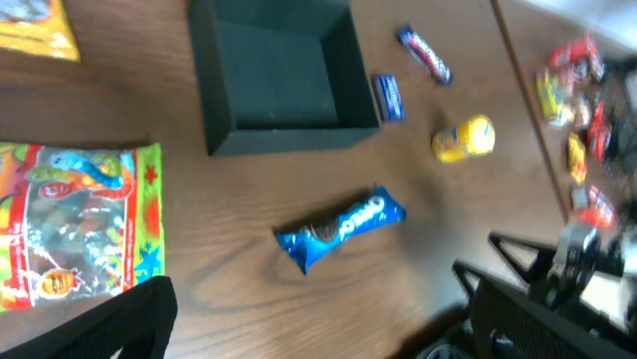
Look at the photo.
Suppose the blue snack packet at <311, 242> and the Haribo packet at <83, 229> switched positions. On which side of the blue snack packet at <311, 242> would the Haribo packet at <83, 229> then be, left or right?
right

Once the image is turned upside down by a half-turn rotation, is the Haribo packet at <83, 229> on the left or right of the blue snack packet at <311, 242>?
right

